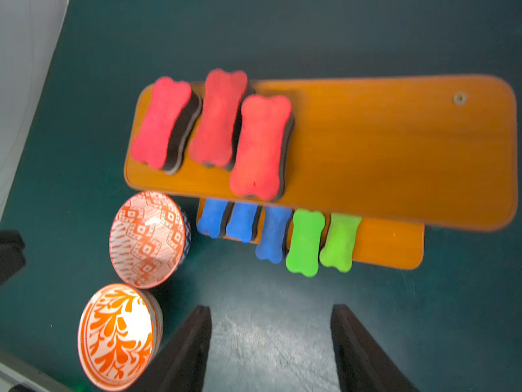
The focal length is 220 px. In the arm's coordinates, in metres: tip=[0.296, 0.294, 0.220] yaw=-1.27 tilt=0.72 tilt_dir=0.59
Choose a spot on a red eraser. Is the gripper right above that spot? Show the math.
Red eraser: at (256, 178)
Going straight down, the gripper lands at: (303, 276)
Gap right in the picture ≈ -0.019 m
Gap up in the picture ≈ 0.073 m
Picture right, in the arm's axes = (cos(yaw), sin(yaw)) = (cos(-1.27), sin(-1.27)) = (0.296, -0.955)
Picture up, in the arm's axes = (-sin(yaw), cos(yaw)) = (0.955, 0.296)
Move = gap right * picture right + gap up * picture up = -0.019 * (0.296, -0.955) + 0.073 * (0.955, 0.296) = (0.064, 0.040) m
Goal = tip + move = (0.296, 0.294) + (0.064, 0.040) = (0.360, 0.334) m
Length of the move = sqrt(0.064^2 + 0.040^2) = 0.075 m
Lined up (within 0.02 m)? 0.075 >= 0.02, so no
